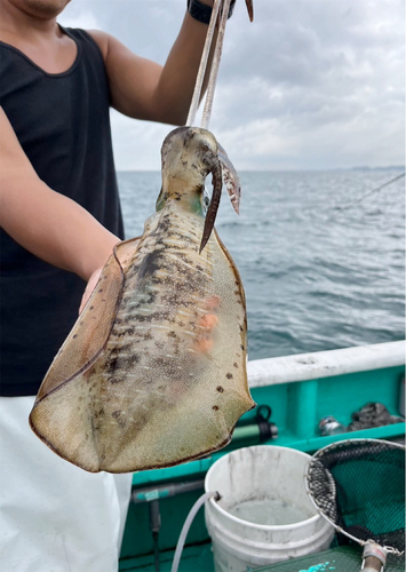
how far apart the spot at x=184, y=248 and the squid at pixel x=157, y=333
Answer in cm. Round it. ~11 cm
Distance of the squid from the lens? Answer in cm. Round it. ~74 cm
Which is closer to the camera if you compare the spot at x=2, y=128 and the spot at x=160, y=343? the spot at x=160, y=343
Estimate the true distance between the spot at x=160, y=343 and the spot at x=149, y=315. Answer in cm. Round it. ~4 cm
